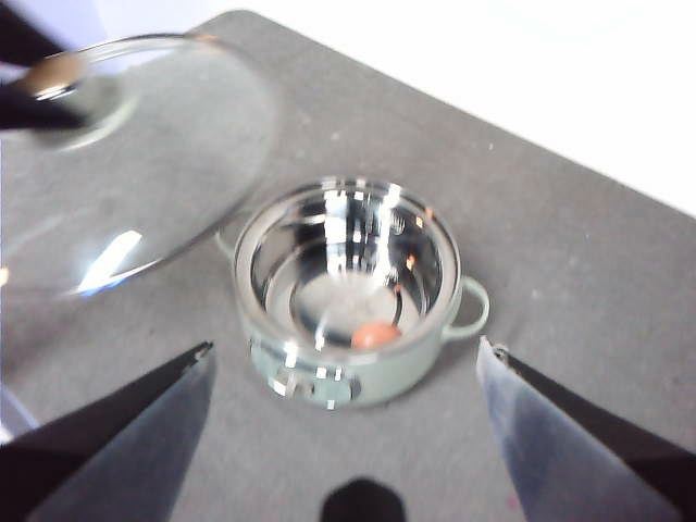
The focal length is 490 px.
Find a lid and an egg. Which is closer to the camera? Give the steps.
Lid: at (107, 196), depth ≈ 72.2 cm
Egg: at (373, 334), depth ≈ 52.9 cm
Comparison: 52.9 < 72.2
Closer to the camera: egg
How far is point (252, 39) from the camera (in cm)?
96.7
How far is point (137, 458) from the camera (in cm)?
8.8
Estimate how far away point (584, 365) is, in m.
0.588
